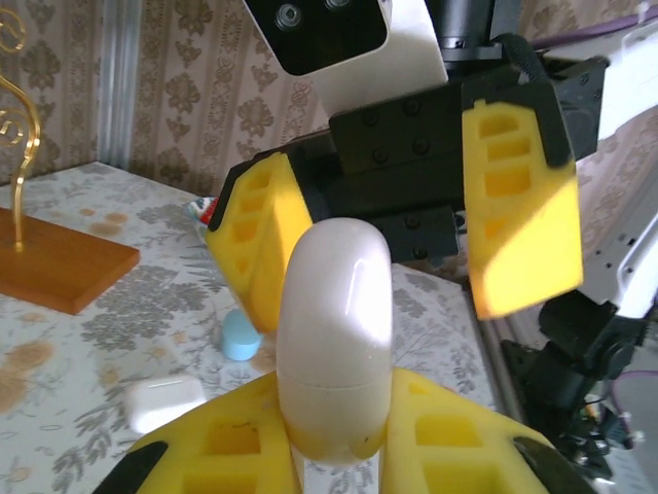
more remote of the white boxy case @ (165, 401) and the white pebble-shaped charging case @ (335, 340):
the white boxy case
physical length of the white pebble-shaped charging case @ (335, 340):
42 millimetres
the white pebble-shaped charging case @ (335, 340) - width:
19 millimetres
